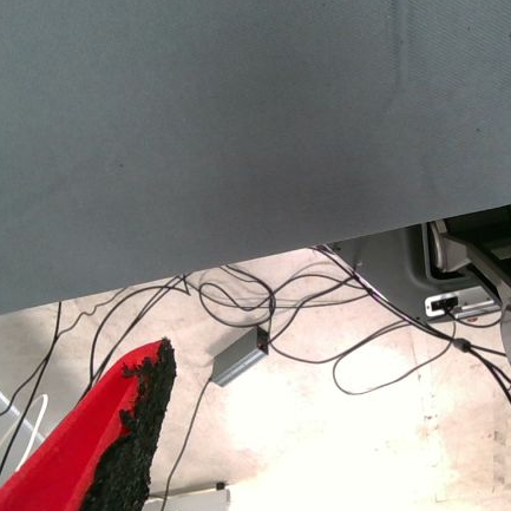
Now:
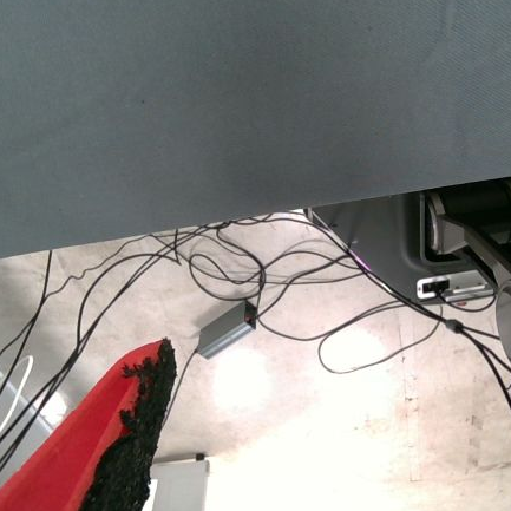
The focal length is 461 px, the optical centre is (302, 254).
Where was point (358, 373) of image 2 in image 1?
[374, 393]
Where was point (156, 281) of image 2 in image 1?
[167, 312]
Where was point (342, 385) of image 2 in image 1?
[360, 406]
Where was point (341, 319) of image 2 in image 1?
[354, 339]
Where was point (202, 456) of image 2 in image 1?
[222, 485]
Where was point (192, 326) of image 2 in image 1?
[206, 354]
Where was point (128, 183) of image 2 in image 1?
[113, 240]
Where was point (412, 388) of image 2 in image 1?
[430, 406]
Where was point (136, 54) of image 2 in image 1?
[111, 124]
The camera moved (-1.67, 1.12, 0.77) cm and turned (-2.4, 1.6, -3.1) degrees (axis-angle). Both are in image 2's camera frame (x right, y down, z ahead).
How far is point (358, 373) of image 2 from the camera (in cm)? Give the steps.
In image 1: (374, 393)
Lens distortion: small
Corrected for the turn = (374, 393) rotated by (2.4, -1.6, 3.1) degrees = (353, 375)
Disparity in x = 353 - 358 = -5 px, too small to triangulate
Depth ~ 171.0 cm
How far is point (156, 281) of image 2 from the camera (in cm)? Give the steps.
In image 1: (167, 312)
Lens distortion: small
Corrected for the turn = (167, 312) rotated by (2.4, -1.6, 3.1) degrees = (151, 285)
Disparity in x = 151 - 156 = -5 px, too small to triangulate
Depth ~ 138.6 cm
